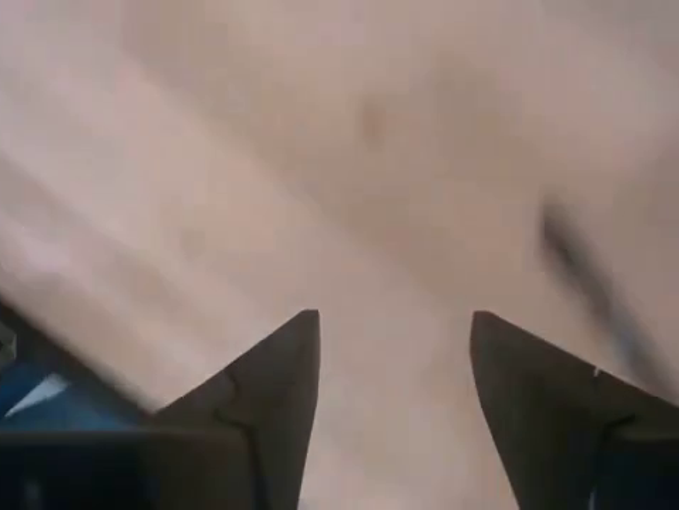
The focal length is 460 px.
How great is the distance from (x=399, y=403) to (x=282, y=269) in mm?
104

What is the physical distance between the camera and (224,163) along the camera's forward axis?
0.242m

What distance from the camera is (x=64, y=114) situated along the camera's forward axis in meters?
0.255

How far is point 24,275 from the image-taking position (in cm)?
30.4

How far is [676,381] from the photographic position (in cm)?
22.1

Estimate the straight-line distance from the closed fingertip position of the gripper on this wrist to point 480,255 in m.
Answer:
0.129

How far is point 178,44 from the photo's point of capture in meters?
0.226

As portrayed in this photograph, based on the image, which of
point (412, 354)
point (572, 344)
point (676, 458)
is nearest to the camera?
point (676, 458)

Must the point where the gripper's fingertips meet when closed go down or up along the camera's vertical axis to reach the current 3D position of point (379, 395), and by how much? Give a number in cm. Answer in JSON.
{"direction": "down", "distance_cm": 6.4}

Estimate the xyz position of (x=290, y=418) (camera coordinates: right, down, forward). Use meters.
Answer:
(-0.008, 0.027, 0.075)

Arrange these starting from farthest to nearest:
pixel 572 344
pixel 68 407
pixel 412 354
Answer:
pixel 68 407
pixel 412 354
pixel 572 344

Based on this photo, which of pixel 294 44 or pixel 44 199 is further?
pixel 44 199

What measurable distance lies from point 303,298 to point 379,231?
59mm

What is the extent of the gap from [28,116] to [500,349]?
285 millimetres

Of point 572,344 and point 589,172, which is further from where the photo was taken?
point 572,344

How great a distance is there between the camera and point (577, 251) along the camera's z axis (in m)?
0.212

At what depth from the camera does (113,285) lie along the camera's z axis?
0.288m

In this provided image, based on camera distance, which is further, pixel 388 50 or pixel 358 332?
pixel 358 332

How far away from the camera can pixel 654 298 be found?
8.28 inches

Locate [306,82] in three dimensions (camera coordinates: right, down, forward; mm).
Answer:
(-15, -82, 217)

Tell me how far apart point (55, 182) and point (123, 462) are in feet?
0.936

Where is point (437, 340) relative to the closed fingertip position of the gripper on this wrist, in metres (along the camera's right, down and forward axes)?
(0.038, 0.028, 0.138)

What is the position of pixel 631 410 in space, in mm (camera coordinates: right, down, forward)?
(39, 21, 58)

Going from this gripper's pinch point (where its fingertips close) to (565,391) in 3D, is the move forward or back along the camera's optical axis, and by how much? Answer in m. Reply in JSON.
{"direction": "back", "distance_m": 0.044}

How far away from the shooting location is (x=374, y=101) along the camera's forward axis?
0.212 m

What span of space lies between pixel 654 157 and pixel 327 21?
156 millimetres

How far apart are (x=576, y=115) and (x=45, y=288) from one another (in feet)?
1.061
